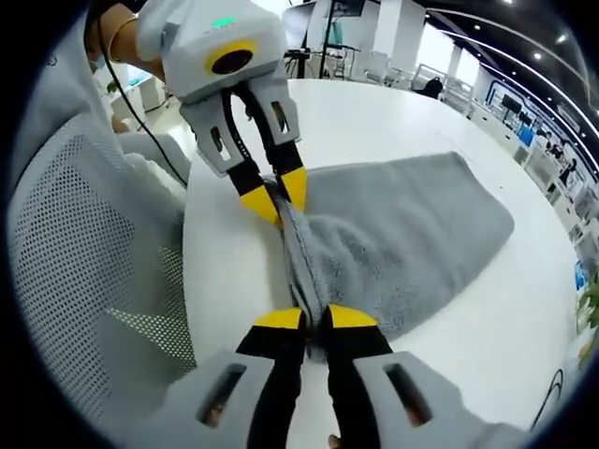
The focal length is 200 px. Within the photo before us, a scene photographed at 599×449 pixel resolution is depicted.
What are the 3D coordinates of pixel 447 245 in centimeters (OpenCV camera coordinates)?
(14.4, 2.9, 16.8)

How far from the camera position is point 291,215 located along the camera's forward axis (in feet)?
0.51

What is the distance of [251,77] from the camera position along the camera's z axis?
0.366 feet

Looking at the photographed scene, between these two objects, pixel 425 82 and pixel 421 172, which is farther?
pixel 425 82

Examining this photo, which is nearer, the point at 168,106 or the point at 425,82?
the point at 425,82

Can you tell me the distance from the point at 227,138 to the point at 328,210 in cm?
10.8

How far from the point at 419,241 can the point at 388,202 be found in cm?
5.3

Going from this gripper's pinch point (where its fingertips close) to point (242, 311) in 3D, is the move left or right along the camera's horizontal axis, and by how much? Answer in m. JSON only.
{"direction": "left", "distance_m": 0.062}

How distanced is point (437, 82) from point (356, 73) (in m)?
1.36

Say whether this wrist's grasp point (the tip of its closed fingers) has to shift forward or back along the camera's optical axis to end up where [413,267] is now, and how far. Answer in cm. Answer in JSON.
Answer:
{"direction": "forward", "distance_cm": 2.4}

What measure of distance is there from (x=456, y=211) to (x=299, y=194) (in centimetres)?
19.7

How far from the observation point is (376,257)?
154mm

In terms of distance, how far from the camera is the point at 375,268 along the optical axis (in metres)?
0.15

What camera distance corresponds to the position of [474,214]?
0.654 feet

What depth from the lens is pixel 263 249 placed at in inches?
6.56

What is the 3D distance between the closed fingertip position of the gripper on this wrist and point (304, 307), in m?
0.02

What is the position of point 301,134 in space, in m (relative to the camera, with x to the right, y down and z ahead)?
(-0.013, -0.135, 0.300)

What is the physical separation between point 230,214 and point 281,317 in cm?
12.8

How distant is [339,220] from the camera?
0.570ft

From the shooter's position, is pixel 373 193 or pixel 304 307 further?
pixel 373 193

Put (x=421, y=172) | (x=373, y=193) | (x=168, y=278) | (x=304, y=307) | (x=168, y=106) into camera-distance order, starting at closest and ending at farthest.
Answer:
(x=304, y=307) < (x=168, y=278) < (x=373, y=193) < (x=421, y=172) < (x=168, y=106)

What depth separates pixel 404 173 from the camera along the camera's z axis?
229 mm

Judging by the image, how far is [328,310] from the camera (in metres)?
0.11

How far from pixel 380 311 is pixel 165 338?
0.17 meters

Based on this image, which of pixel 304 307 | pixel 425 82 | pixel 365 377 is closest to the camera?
pixel 365 377

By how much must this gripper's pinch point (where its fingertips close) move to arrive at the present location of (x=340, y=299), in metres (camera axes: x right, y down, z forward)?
(0.010, 0.003, 0.004)

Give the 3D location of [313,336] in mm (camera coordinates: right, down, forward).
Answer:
(2, 72, 104)
